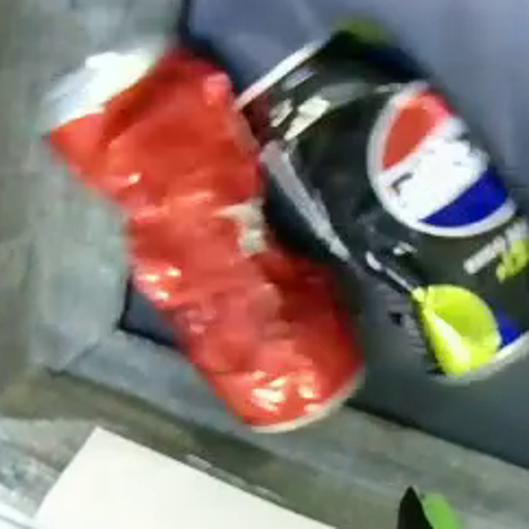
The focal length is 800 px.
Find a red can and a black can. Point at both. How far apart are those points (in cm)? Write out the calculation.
Red can: at (147, 125), depth ~ 21.1 cm
Black can: at (381, 169), depth ~ 22.2 cm
Difference across the image ~ 6.9 cm
Depth difference = 22.2 - 21.1 = 1.1 cm
Distance = sqrt(difference across the image**2 + depth difference**2) = sqrt(6.9**2 + 1.1**2) = 7.0 cm
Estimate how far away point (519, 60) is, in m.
0.233
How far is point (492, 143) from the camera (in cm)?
24.7
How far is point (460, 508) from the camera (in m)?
0.290
